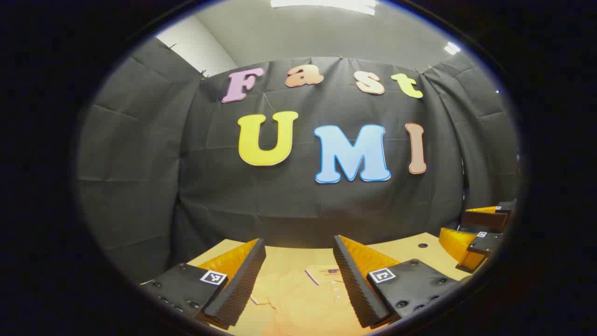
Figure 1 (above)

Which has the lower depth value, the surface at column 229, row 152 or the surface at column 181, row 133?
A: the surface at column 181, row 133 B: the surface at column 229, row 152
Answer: B
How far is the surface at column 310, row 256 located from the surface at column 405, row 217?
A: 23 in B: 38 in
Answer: A
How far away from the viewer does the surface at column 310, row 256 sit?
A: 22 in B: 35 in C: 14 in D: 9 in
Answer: A
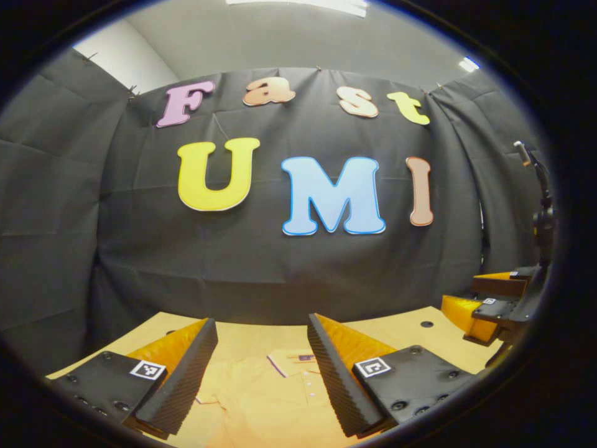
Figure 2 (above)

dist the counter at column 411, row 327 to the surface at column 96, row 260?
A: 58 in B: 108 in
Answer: A
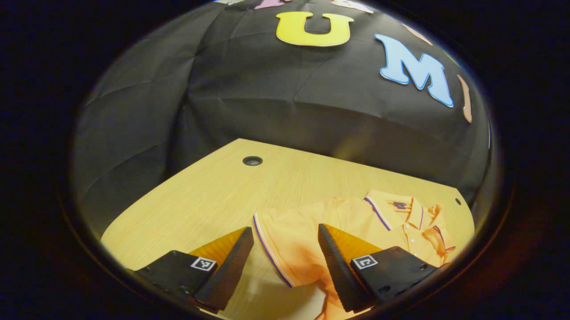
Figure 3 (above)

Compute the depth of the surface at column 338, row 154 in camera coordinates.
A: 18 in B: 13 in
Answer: A
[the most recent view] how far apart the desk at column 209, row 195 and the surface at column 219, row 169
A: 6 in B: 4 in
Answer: B
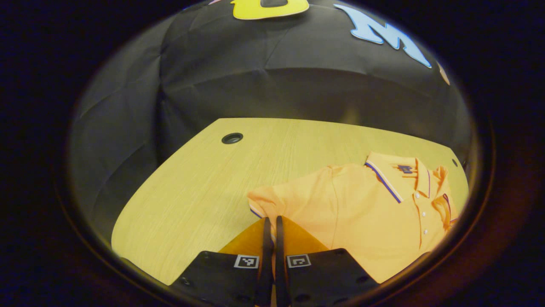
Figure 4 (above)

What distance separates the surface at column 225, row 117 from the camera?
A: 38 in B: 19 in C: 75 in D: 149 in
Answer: B
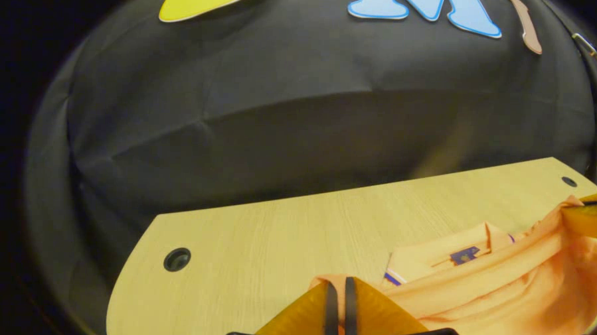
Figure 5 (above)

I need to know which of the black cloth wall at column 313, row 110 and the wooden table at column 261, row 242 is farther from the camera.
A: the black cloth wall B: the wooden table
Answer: A
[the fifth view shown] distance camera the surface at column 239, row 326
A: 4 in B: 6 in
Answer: B
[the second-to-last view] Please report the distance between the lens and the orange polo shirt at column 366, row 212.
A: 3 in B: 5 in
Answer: B
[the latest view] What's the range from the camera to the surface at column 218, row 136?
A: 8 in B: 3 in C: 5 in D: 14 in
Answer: D
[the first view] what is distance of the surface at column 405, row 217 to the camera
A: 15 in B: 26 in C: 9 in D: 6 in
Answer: B
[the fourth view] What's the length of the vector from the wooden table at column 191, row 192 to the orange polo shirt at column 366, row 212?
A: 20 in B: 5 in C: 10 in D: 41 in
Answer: C
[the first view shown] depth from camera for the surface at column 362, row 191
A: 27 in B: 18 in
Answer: A
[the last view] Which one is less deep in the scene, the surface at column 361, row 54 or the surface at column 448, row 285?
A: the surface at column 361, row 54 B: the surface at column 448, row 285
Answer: B
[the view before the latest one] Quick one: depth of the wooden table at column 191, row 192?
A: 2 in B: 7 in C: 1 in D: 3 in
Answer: B
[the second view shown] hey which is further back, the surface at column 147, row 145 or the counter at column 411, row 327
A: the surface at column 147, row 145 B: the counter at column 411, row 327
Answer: A
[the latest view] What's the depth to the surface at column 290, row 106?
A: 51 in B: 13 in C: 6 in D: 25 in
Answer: B
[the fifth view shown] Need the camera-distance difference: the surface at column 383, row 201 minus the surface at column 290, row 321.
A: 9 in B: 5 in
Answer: A
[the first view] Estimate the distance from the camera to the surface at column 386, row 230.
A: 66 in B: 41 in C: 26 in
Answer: C
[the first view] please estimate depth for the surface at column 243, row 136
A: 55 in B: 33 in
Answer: B
